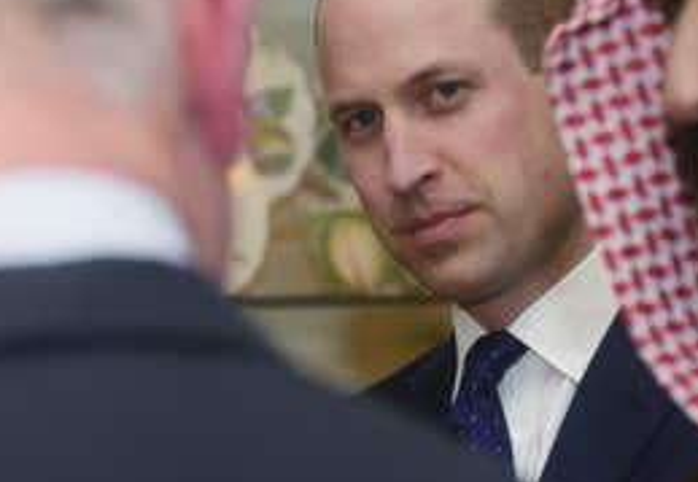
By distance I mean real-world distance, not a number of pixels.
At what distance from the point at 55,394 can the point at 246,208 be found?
8.52ft

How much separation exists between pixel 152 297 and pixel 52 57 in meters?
0.09

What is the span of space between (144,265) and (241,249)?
255cm

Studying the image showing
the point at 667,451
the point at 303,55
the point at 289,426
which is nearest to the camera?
the point at 289,426

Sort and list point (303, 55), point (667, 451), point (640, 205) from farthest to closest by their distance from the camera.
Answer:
point (303, 55)
point (667, 451)
point (640, 205)

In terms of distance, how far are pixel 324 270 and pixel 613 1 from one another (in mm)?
1663

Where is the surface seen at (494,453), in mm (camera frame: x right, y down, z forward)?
(131, 192, 2520)

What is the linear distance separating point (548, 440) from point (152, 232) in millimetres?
1609

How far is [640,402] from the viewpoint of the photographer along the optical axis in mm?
2369

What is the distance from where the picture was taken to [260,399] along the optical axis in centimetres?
93

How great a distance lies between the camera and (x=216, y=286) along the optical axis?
0.98m

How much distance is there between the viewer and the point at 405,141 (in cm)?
264

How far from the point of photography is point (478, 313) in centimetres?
261

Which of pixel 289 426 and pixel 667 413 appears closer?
pixel 289 426

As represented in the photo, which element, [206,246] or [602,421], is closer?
[206,246]

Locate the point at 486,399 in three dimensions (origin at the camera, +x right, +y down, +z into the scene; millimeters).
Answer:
(127, 146, 2572)

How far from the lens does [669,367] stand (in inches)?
71.1

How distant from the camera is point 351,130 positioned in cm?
272

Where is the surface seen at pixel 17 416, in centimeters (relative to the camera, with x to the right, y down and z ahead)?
(-11, 6, 90)

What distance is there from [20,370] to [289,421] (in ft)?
0.30

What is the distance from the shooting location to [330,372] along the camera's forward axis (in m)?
3.52

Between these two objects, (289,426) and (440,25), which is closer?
(289,426)

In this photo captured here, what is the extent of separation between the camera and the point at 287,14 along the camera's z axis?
11.5ft
